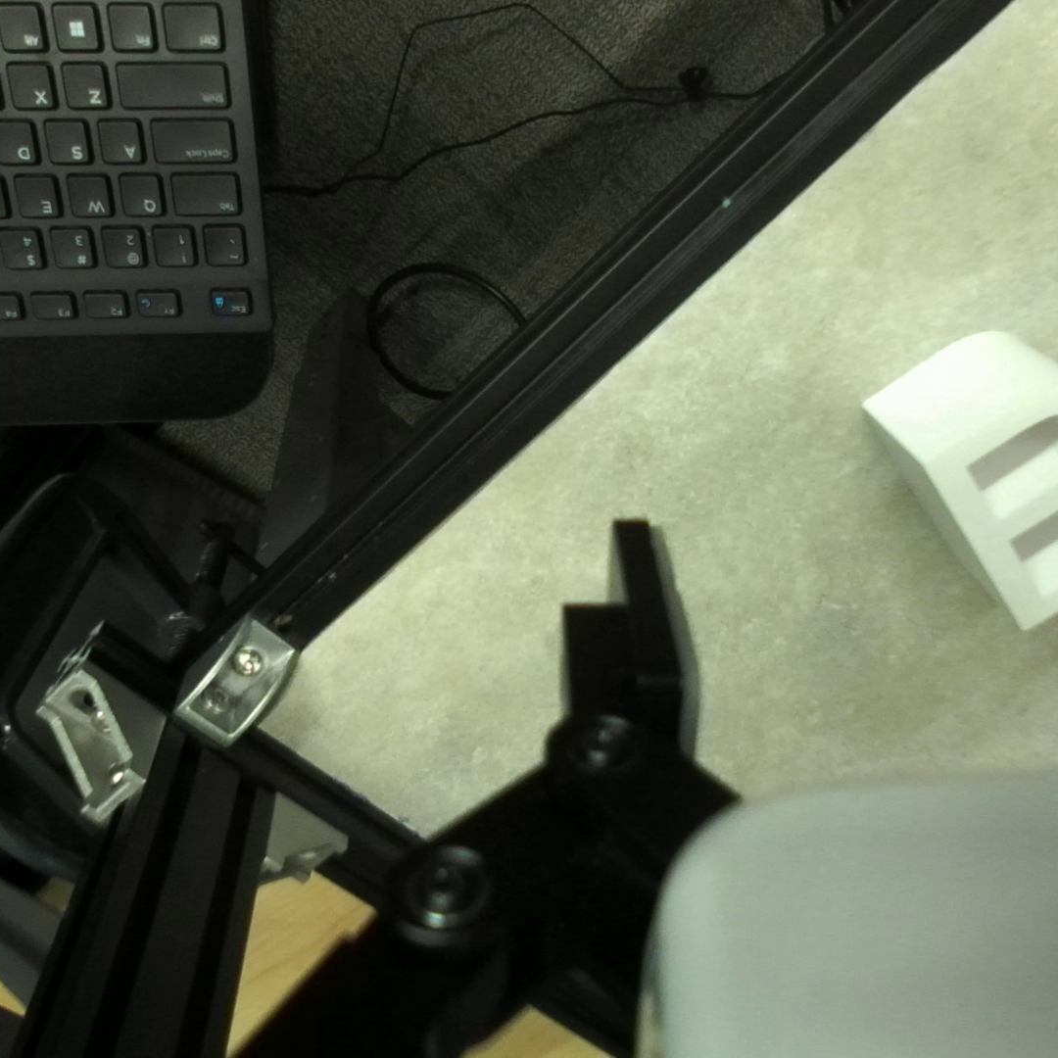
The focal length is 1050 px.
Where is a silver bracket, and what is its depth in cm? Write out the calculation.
Pixel: (245, 666)
Endpoints: (198, 733), (273, 632)
Size in pixels = √((273 - 198)² + (733 - 632)²) = 126 px
Real size ≈ 3.7 cm
Distance = focal length × real size / size in pixels = 1050 × 3.7 / 126 = 30.8 cm
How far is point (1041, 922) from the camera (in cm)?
7.0
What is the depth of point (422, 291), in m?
1.239
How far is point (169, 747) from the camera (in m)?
0.306
